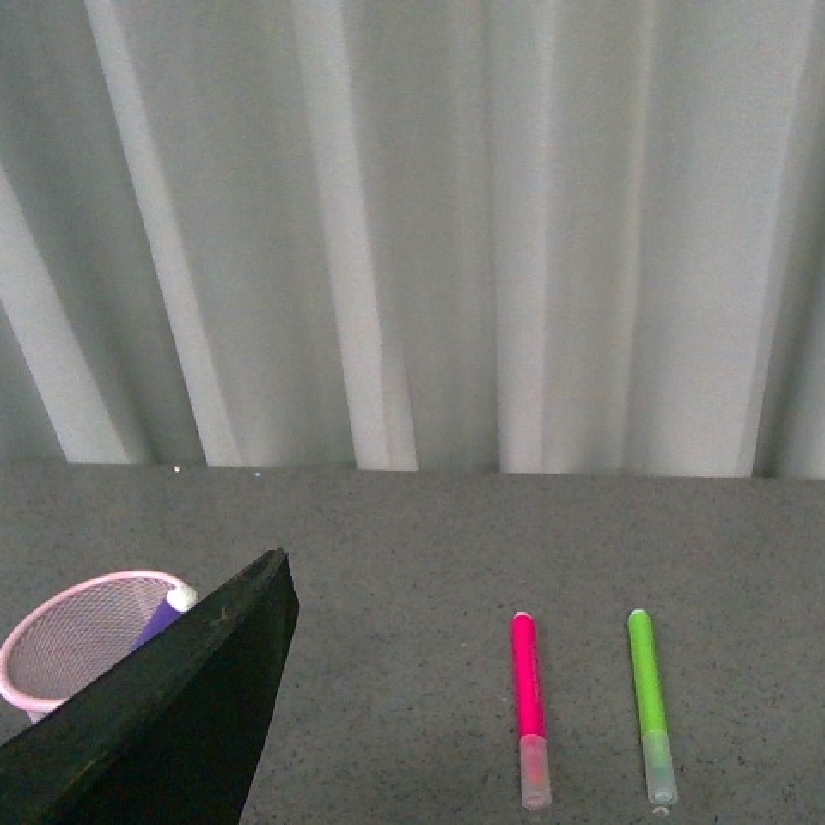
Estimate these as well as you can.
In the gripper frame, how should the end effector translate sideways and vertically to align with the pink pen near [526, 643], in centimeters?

The in-plane displacement from the gripper axis to the pink pen near [526, 643] amounts to 0.3 centimeters right and 28.5 centimeters down.

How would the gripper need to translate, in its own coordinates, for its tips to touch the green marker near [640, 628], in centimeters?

Move the gripper 8.0 centimeters right, 28.5 centimeters down and 25.6 centimeters forward.

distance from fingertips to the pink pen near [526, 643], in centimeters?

The pink pen near [526, 643] is 37.5 centimeters away.

